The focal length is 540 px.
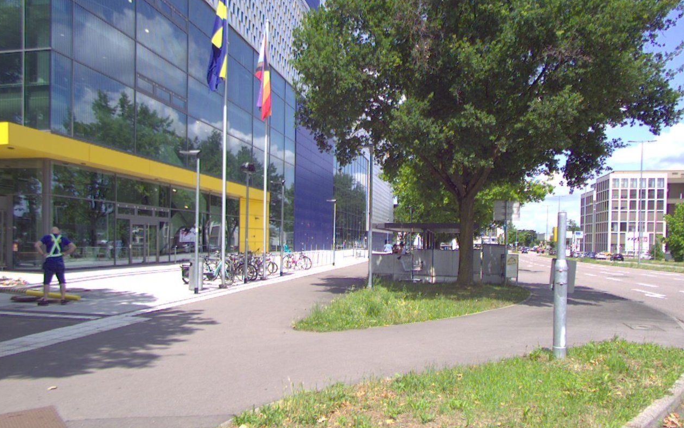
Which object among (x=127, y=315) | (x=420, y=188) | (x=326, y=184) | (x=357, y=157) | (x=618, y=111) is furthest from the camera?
(x=326, y=184)

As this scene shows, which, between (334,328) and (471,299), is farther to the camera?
(471,299)

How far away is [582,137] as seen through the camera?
18.3m

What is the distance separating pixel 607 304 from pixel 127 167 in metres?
20.3

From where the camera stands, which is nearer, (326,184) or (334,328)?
(334,328)

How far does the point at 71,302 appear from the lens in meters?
13.0

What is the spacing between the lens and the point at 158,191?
5426cm

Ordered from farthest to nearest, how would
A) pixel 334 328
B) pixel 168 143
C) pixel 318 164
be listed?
1. pixel 318 164
2. pixel 168 143
3. pixel 334 328

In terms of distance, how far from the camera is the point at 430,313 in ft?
37.1

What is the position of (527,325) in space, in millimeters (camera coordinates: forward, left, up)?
(9915, -3421, -1977)

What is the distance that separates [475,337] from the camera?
29.0 ft

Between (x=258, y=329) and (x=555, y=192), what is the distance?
37.1 metres

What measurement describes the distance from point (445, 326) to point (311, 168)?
48.1m

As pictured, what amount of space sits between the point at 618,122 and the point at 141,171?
2017 cm

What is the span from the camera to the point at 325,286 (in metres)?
19.1

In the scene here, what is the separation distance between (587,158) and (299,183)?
36.6 m

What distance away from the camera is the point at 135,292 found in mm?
15297

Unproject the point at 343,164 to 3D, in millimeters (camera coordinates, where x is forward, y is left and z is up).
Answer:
(22261, -45, 1953)

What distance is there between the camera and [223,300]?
46.7ft

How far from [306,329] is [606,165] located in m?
12.9

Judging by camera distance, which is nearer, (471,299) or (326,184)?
(471,299)

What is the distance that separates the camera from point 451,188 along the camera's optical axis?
1863cm

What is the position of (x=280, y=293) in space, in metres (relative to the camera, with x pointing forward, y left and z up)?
(16.53, 1.90, -2.37)
